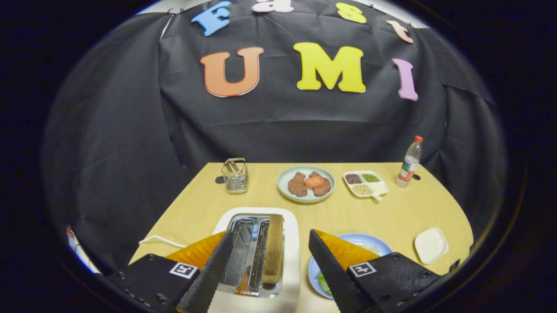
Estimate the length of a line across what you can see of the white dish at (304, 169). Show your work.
Physical span ~ 20.4 cm
Edge pixels: (277, 184), (334, 184)
Span in pixels = 334 - 277 = 57 px
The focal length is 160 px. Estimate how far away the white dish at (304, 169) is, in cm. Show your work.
Depth = focal length * physical span / span in pixels = 160 * 20.4 / 57 = 57.3 cm
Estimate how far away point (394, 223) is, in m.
0.333
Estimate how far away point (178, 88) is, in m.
0.590
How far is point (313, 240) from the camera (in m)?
0.125
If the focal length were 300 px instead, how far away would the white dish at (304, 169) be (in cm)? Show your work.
Depth = focal length * physical span / span in pixels = 300 * 20.4 / 57 = 107.4 cm
